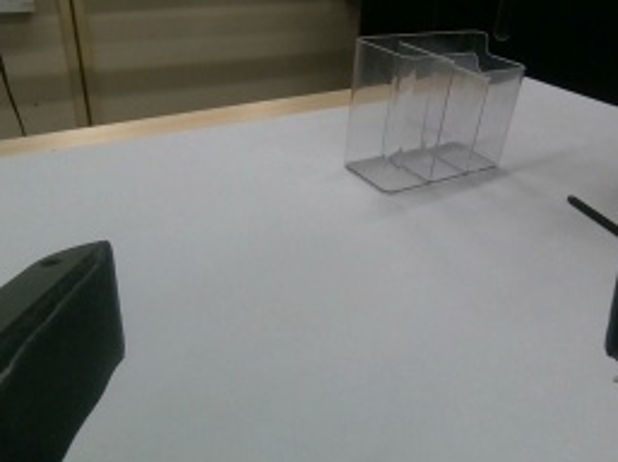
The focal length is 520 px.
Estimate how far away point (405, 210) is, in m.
0.37
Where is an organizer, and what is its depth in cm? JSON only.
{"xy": [429, 107], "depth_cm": 36.1}
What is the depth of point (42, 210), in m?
0.33
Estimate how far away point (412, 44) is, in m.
0.40
